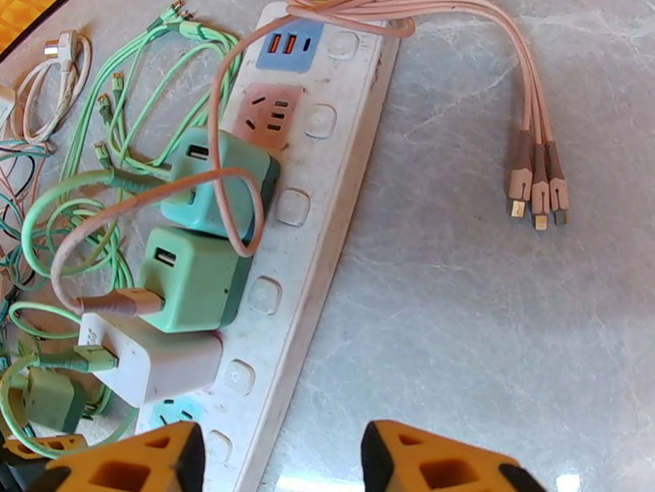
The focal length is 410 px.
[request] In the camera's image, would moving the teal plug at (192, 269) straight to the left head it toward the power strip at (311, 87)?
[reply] no
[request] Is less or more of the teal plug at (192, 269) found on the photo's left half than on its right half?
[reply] more
